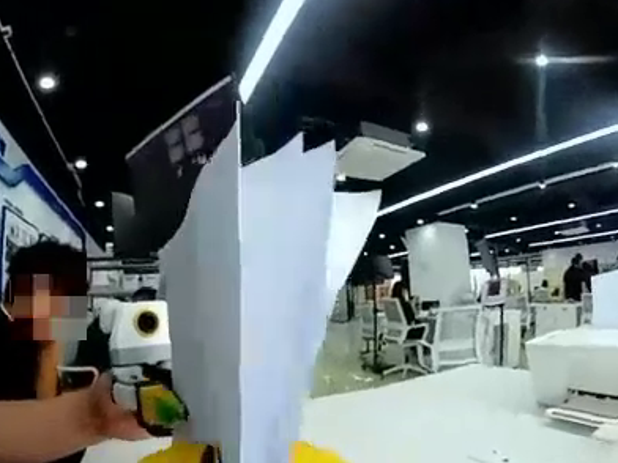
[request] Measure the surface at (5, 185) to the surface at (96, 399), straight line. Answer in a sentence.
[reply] The distance is about 2.85 metres.
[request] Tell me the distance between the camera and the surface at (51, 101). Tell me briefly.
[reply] 2.18 metres, roughly.
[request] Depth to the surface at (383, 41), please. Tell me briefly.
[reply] Looks like 2.24 metres.
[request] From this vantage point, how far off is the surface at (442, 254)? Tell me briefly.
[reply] 6.15 metres, roughly.
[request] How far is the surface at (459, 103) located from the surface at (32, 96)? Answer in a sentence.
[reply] It's about 3.91 metres.
